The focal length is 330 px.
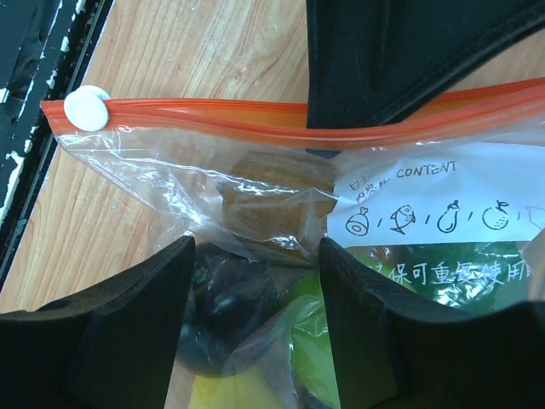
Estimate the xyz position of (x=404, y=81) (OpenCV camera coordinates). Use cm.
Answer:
(4.1, -3.7, 10.0)

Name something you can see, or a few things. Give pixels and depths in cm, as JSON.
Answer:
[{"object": "white printed label", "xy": [426, 204], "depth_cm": 13.6}, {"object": "wooden desk", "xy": [187, 51], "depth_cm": 18.1}, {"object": "round white slider", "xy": [88, 107], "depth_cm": 12.6}]

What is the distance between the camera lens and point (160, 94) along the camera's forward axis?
18.3 cm

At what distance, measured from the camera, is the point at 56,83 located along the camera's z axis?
6.98 inches

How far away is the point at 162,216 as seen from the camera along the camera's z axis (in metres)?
0.19

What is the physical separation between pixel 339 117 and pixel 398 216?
0.05m

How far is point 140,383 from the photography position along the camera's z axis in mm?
87

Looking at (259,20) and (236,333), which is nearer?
(236,333)

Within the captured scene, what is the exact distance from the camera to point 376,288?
89 mm

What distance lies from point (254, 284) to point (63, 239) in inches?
4.66

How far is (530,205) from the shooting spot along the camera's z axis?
0.13 meters

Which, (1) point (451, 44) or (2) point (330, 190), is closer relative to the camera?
(1) point (451, 44)

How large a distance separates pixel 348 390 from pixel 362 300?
0.03 meters

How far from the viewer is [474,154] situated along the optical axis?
134 millimetres

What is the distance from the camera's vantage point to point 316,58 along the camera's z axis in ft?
0.36

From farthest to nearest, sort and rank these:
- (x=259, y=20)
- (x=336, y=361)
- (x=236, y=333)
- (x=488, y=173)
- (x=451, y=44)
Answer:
(x=259, y=20), (x=236, y=333), (x=488, y=173), (x=336, y=361), (x=451, y=44)

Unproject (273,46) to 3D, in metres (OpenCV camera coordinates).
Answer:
(0.002, -0.088, 0.185)

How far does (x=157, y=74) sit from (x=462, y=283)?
18.1cm
